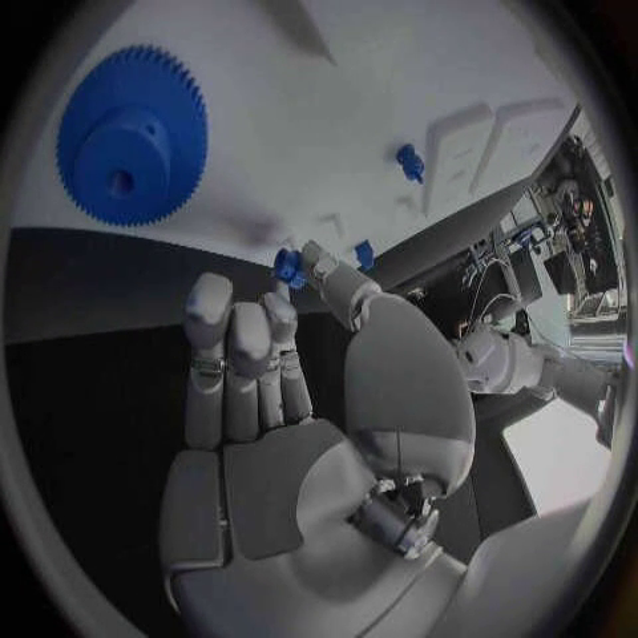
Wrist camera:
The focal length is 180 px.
Operator: does the surface at x=392, y=217 sit closer to the lens than the small blue peg at pixel x=408, y=164 does
Write 1 for yes and 0 for no.
Robot: 0
Operator: Estimate depth: the surface at x=202, y=242. Use mm. Roughly is fine. Just the number.
Robot: 112
Operator: Is the surface at x=234, y=274 located more distant from the camera compared to the surface at x=307, y=136? Write 1 for yes and 0 for no.
Robot: 1
Operator: What's the camera depth reading for the surface at x=351, y=138 (mm)? Roughly is fine. Just the number.
Robot: 81
